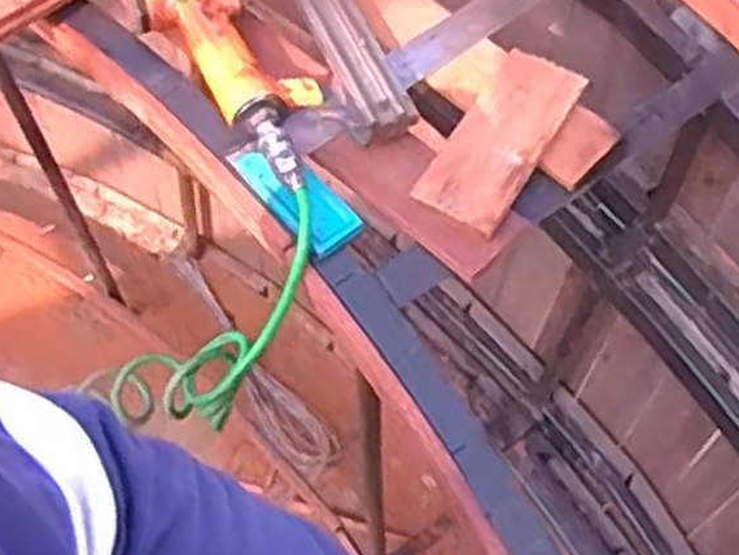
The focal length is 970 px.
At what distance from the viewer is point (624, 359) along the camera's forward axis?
108.4 centimetres

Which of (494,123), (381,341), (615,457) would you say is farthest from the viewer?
(615,457)

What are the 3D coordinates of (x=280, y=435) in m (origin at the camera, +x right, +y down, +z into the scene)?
(-0.131, 0.232, 1.443)

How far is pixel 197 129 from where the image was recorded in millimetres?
736

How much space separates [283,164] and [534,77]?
211 millimetres

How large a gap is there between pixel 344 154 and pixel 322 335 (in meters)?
0.839

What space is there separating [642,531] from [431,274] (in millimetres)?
596

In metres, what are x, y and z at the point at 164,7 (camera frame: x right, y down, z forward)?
(-0.159, -0.209, 0.749)

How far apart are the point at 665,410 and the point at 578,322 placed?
143 mm

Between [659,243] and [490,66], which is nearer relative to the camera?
[490,66]

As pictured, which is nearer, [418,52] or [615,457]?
[418,52]

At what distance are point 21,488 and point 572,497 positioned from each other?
92.2cm

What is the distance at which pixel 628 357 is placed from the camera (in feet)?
3.527

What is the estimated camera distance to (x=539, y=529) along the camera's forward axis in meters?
0.589

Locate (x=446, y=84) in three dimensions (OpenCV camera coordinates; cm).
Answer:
(6.0, -15.1, 75.3)

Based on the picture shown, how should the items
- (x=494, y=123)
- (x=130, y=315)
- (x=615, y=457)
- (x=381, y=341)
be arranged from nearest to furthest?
(x=381, y=341) < (x=494, y=123) < (x=615, y=457) < (x=130, y=315)

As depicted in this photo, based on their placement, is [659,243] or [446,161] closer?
[446,161]

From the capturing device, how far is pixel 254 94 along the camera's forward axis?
0.691 metres

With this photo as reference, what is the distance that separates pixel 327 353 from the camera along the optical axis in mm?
1546

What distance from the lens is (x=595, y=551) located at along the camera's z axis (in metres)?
1.145

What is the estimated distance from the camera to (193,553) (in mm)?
397

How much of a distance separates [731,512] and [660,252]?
0.952 feet

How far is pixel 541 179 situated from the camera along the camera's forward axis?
2.335ft
